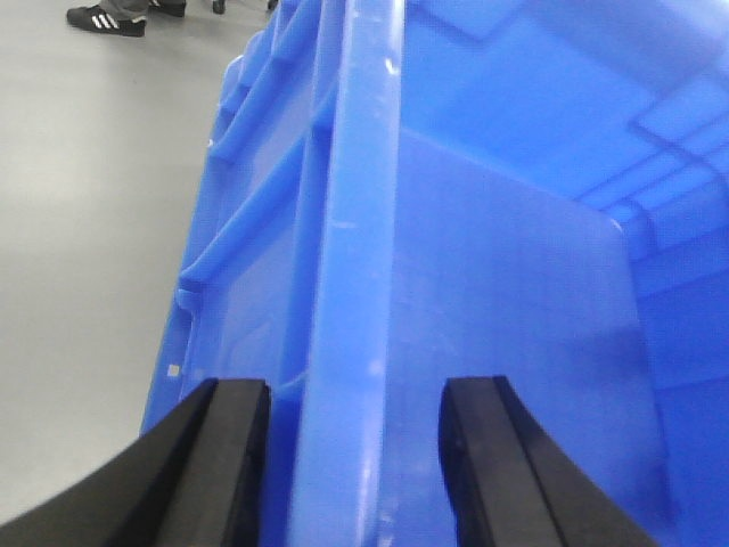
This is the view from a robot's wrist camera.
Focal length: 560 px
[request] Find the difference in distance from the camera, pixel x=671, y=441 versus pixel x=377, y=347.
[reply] 24.4 cm.
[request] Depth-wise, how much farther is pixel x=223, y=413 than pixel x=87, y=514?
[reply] 3.0 cm.
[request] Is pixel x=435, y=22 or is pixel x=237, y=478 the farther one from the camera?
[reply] Pixel x=435, y=22.
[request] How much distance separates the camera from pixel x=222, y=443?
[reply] 9.0 cm.
